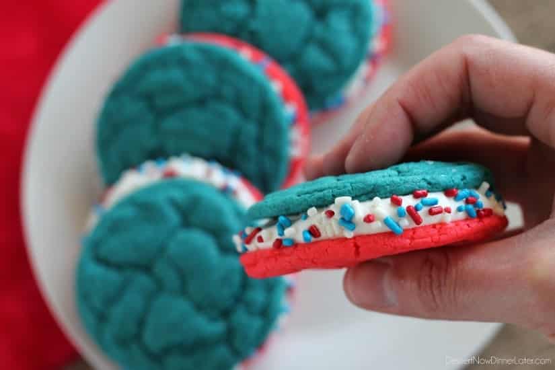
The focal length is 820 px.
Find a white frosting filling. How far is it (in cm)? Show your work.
Location: (373, 216)
Endpoints: (233, 239), (500, 198)
Apparent size = √((500 - 233)² + (239 - 198)²) = 270 px
Real size ≈ 6.1 cm
Distance from the camera = focal length × real size / apparent size = 820 × 6.1 / 270 = 18.5 cm
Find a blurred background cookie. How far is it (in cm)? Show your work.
Location: (197, 114)
Endpoints: (104, 104), (304, 132)
Apparent size = √((304 - 104)² + (132 - 104)²) = 202 px
Real size ≈ 7.4 cm
Distance from the camera = focal length × real size / apparent size = 820 × 7.4 / 202 = 30.0 cm
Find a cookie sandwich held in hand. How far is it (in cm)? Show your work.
Location: (371, 217)
Endpoints: (235, 241), (500, 195)
Apparent size = √((500 - 235)² + (241 - 195)²) = 269 px
Real size ≈ 6.2 cm
Distance from the camera = focal length × real size / apparent size = 820 × 6.2 / 269 = 18.9 cm
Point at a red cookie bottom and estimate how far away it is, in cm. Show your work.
Location: (365, 247)
Endpoints: (244, 268), (506, 223)
Apparent size = √((506 - 244)² + (268 - 223)²) = 266 px
Real size ≈ 6.1 cm
Distance from the camera = focal length × real size / apparent size = 820 × 6.1 / 266 = 18.8 cm
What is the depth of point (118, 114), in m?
0.31
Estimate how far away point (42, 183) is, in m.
0.33
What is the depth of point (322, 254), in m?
0.19
